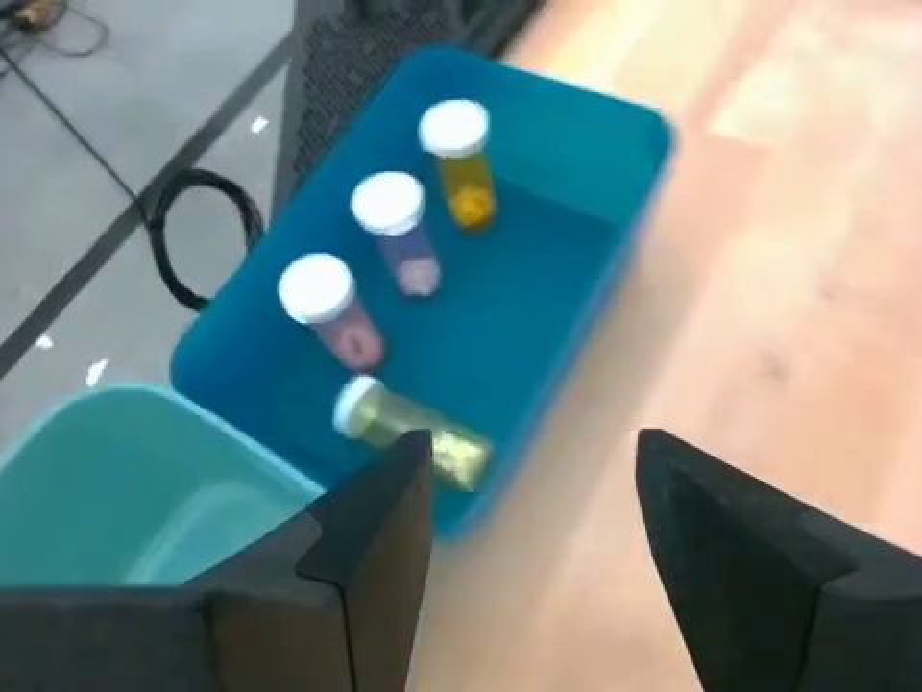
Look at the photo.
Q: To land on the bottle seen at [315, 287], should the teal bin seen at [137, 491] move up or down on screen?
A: up
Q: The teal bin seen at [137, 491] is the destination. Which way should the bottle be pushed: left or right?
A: left
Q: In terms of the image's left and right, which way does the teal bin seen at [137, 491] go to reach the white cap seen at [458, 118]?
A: right
